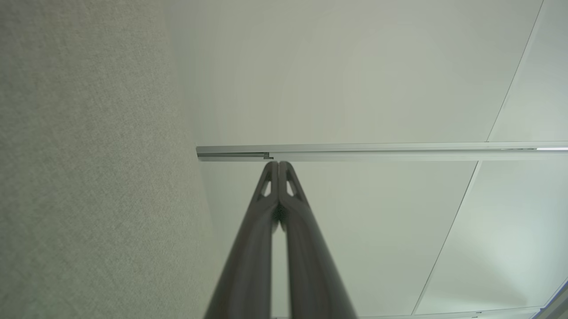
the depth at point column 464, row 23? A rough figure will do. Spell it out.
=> fifty-five centimetres
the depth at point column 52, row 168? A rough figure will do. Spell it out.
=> fourteen centimetres
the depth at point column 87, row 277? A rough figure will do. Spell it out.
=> seventeen centimetres
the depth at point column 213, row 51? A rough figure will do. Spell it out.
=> sixty-one centimetres
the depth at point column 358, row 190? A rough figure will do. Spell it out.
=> seventy-eight centimetres
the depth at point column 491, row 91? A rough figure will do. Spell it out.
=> sixty-two centimetres
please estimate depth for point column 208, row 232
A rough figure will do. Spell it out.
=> forty-four centimetres
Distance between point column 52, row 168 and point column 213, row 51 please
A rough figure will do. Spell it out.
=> fifty-five centimetres
